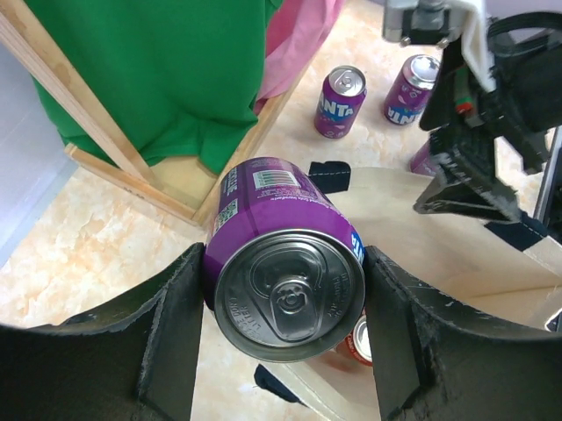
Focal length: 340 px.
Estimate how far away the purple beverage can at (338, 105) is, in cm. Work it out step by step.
True size ≈ 11.4 cm
Edge pixels: (328, 136), (352, 67)
Apparent size = √((352 − 328)² + (136 − 67)²) = 73 px
Distance = focal length × true size ÷ apparent size = 340 × 11.4 ÷ 73 = 53.1 cm
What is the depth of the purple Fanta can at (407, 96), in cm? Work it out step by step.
True size ≈ 11.5 cm
Edge pixels: (395, 122), (428, 56)
Apparent size = √((428 − 395)² + (122 − 56)²) = 74 px
Distance = focal length × true size ÷ apparent size = 340 × 11.5 ÷ 74 = 52.8 cm
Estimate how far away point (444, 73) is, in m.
0.260
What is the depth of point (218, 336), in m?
0.478
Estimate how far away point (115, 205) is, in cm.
52.8
